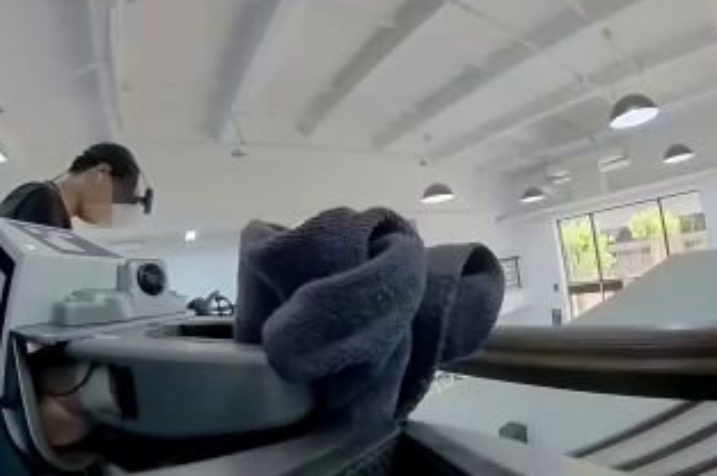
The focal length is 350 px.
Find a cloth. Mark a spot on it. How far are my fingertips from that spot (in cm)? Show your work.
Where the fingertips would meet: at (390, 421), depth ≈ 10.7 cm
Cloth: at (356, 312), depth ≈ 9.8 cm
Forward = object depth - fingertip depth = 9.8 - 10.7 = -0.9 cm
Right of the fingertips ≈ -0.9 cm
Down from the fingertips ≈ -3.7 cm
Distance = √(forward² + right² + down²) = √((-0.9)² + (-0.9)² + (-3.7)²) = 3.9 cm
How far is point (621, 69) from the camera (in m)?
3.92
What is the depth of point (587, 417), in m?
1.83
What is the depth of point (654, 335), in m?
0.32
